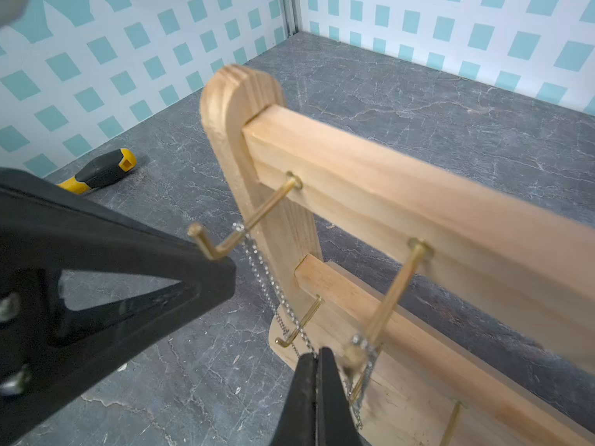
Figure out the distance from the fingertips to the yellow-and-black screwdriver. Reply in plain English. The straight-line distance between the gripper tips and the yellow-and-black screwdriver is 39.0cm.
